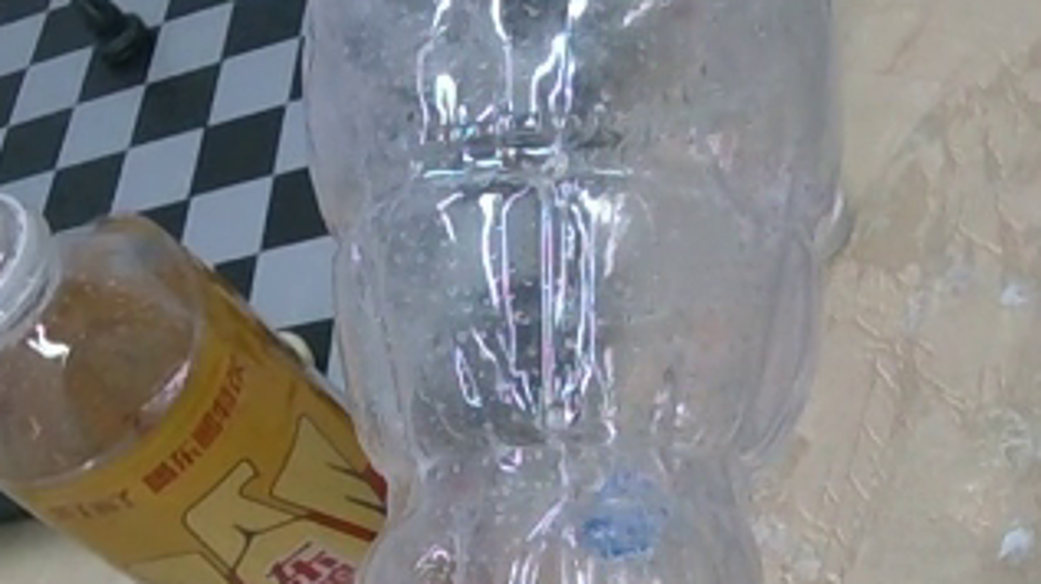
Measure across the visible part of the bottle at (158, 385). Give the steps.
Physical size ≈ 5.9 cm
Endpoints: (34, 509), (241, 303)
Apparent size = √((241 - 34)² + (509 - 303)²) = 292 px
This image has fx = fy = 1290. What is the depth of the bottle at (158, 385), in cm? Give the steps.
Depth = focal length × physical size / apparent size = 1290 × 5.9 / 292 = 26.1 cm
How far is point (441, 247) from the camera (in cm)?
10.9
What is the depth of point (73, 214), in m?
0.49
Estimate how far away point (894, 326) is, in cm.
36.8
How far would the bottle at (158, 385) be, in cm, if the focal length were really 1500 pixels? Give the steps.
Depth = focal length × physical size / apparent size = 1500 × 5.9 / 292 = 30.3 cm
